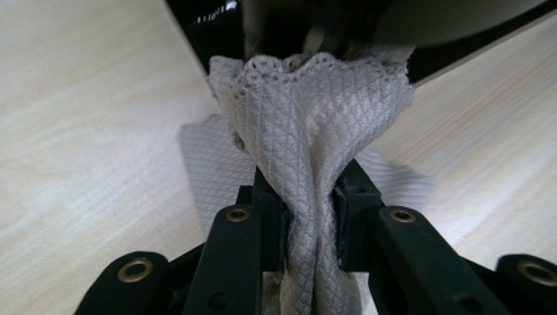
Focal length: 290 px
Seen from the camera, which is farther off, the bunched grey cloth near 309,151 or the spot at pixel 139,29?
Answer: The spot at pixel 139,29 lies farther out.
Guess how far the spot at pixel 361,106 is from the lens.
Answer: That's 8cm.
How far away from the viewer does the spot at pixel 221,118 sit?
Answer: 15cm, roughly.
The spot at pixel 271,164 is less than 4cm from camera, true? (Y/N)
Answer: N
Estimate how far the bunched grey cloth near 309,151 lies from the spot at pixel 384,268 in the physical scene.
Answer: Roughly 4cm.
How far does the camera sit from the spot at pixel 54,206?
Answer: The depth is 13cm.
